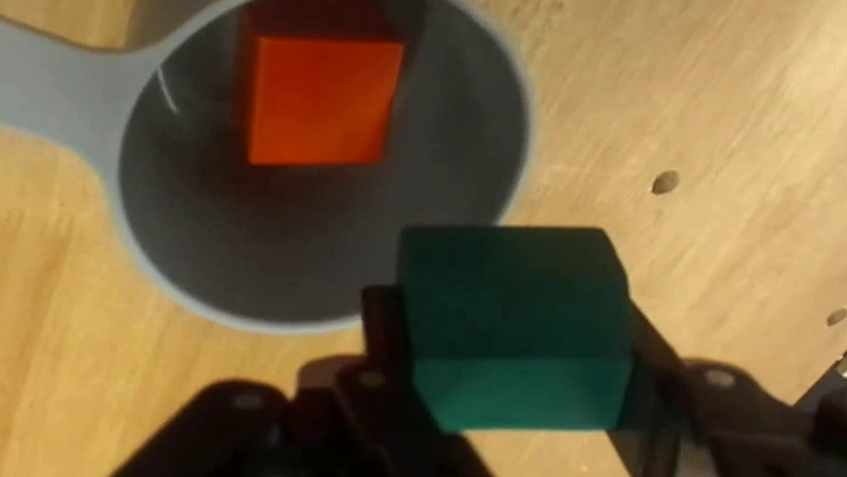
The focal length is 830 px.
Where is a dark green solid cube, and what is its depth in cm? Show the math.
Location: (514, 295)
Opposite edges: (407, 329), (634, 327)
Apparent span = √((634 - 407)² + (329 - 327)²) = 227 px
Actual span ≈ 4.0 cm
Depth = focal length × actual span / apparent span = 830 × 4.0 / 227 = 14.6 cm
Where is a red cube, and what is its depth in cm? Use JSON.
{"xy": [321, 102], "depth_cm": 18.1}
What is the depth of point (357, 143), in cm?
18.9
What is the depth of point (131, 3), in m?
0.194
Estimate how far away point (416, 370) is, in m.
0.137
